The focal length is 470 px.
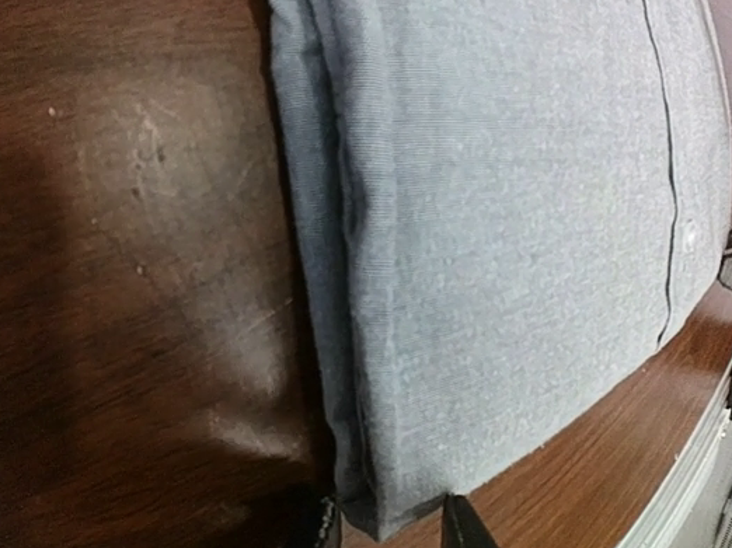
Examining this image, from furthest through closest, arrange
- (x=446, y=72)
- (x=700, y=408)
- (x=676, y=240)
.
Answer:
(x=700, y=408) > (x=676, y=240) > (x=446, y=72)

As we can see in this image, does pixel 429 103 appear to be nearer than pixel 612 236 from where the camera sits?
Yes

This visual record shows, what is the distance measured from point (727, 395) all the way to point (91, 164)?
1.729ft

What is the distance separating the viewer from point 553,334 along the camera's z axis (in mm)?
109

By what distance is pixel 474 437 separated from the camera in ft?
0.317

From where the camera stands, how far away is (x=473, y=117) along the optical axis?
0.088 metres

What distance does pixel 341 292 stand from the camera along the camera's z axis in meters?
0.085

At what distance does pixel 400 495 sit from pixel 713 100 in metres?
0.255

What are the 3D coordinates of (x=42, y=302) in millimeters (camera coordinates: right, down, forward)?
(-51, 4, 62)

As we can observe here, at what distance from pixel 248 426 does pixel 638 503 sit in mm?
273

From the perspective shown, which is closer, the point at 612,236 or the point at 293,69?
the point at 293,69

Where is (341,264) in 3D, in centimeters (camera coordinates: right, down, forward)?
(-0.4, -0.2, 8.4)

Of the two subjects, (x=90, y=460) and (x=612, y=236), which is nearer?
(x=90, y=460)

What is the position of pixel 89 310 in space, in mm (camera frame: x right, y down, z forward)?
(-45, 6, 67)

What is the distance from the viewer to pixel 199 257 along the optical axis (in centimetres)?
7.7

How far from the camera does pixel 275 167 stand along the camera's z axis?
0.083 m

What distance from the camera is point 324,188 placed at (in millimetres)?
81

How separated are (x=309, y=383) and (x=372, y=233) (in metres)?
0.035

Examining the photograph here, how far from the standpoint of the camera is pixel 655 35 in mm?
140

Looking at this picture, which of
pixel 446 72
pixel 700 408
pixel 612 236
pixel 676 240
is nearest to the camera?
pixel 446 72

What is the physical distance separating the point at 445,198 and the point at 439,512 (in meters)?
0.090

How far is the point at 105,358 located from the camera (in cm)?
6.9

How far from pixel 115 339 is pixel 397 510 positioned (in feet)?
0.207
